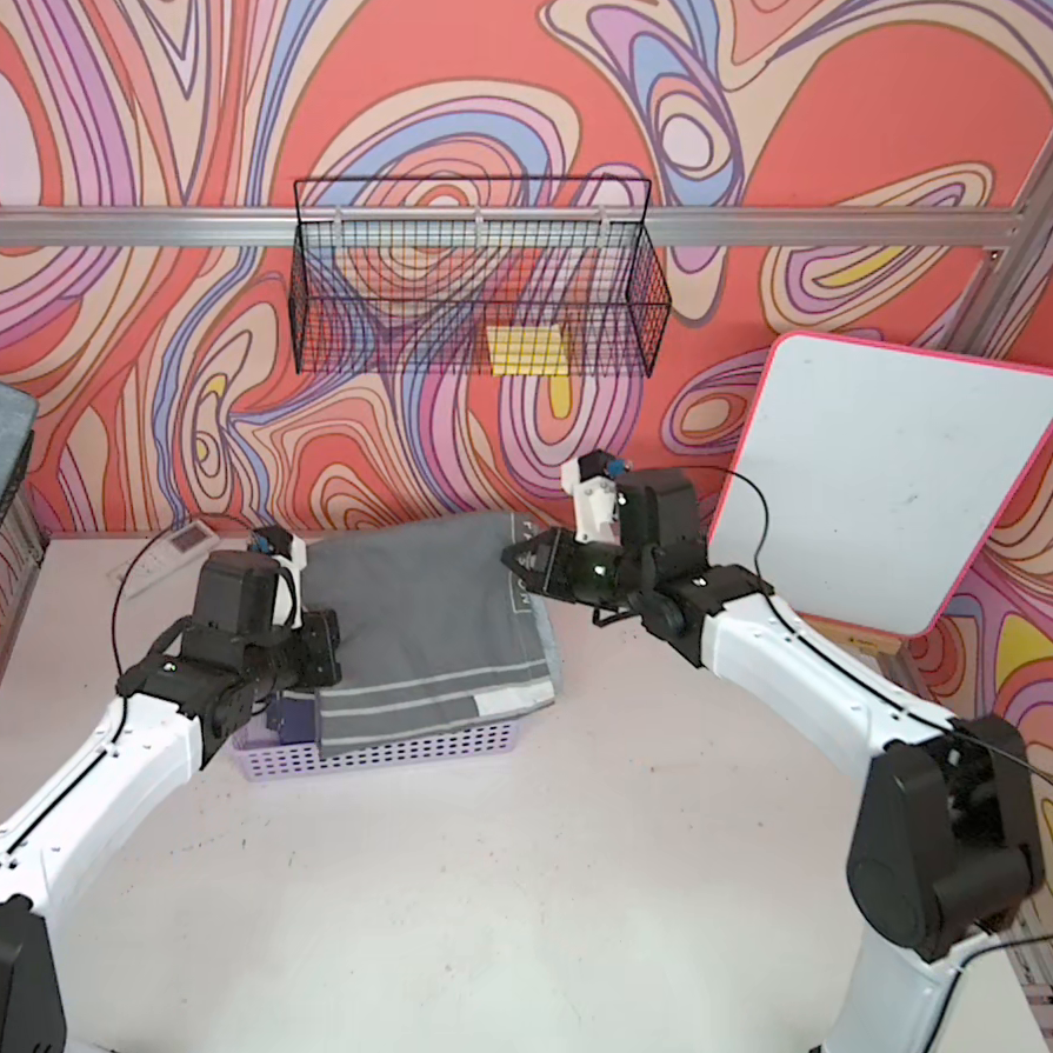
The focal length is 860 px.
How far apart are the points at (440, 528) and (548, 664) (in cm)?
18.3
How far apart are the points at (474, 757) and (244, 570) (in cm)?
43.9
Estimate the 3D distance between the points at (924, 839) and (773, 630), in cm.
17.9
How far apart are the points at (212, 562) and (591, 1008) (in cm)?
55.9
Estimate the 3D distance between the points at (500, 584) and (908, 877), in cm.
47.9
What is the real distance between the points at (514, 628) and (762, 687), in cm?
32.4
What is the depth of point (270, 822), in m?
0.955
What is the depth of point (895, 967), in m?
0.561
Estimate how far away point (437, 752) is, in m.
0.974
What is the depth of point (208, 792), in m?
0.978
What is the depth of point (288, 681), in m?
0.742
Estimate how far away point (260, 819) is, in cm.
95.5
